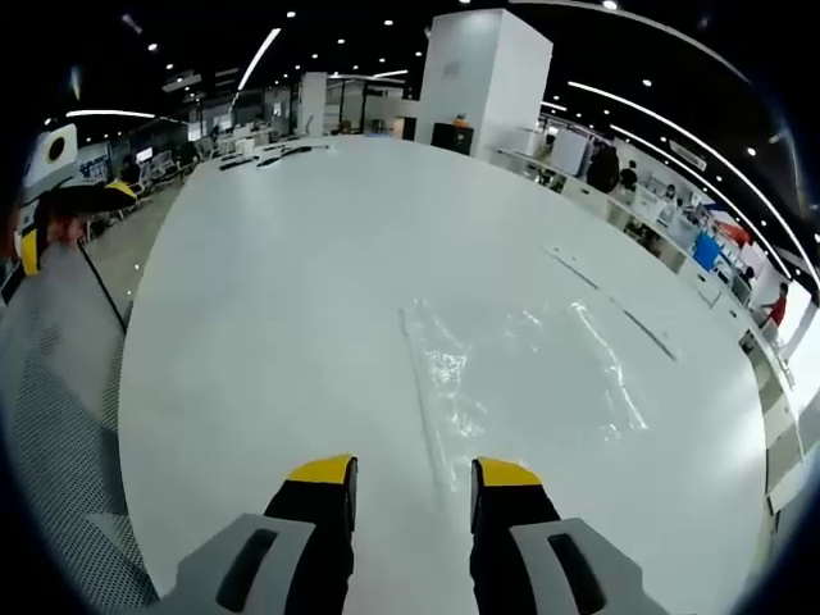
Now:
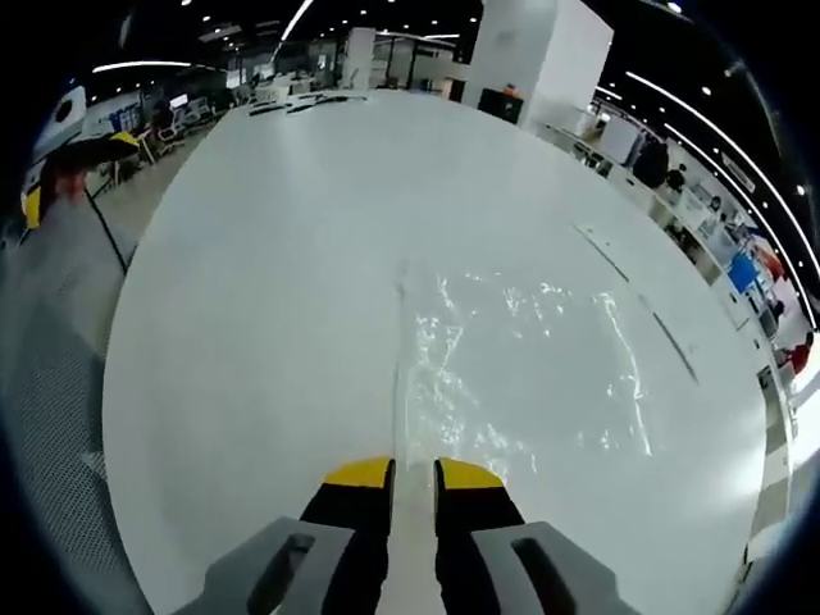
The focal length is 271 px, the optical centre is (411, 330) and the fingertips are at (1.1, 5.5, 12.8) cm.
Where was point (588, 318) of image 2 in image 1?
[569, 328]
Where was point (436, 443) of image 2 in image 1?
[467, 458]
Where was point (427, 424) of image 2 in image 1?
[456, 444]
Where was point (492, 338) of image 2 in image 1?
[493, 360]
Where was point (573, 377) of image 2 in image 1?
[565, 380]
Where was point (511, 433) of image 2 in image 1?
[527, 438]
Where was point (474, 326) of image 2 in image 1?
[475, 352]
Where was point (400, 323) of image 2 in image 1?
[410, 361]
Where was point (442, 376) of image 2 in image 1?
[458, 400]
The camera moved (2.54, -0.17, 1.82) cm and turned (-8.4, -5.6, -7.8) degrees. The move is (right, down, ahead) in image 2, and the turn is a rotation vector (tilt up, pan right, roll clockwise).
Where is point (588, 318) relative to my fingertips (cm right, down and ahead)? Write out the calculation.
Same point in image 1: (569, 328)
Lens distortion: too large to triangulate
Depth by eye ≈ 21.3 cm
Right of the camera ≈ 16.5 cm
Down from the camera ≈ -1.1 cm
Offset = (right, down, depth) − fingertips = (16.5, -1.1, 21.3) − (1.1, 5.5, 12.8) = (15.4, -6.6, 8.5) cm
If I closed now, would that point be between the fingertips? no
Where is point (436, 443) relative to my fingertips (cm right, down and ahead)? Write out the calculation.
Same point in image 1: (467, 458)
Lens distortion: small
With the camera's turn undone = (467, 458) rotated by (8.4, 5.6, 7.8) degrees = (476, 422)
Parallax in x = 476 − 436 = 40 px
Pixels from centre = 476 − 411 = 65 px
Depth = (focal length × move right − pixels from centre × move ahead) / parallax = (271 × 2.54 − 65 × 1.82) / 40 = (688.34 − 118.3) / 40 = 570.04 / 40 = 14.3 cm
Right of the camera ≈ 1.4 cm
Down from the camera ≈ 6.4 cm
Offset = (right, down, depth) − fingertips = (1.4, 6.4, 14.3) − (1.1, 5.5, 12.8) = (0.3, 0.9, 1.5) cm
If I closed now, would that point be between the fingertips? maybe
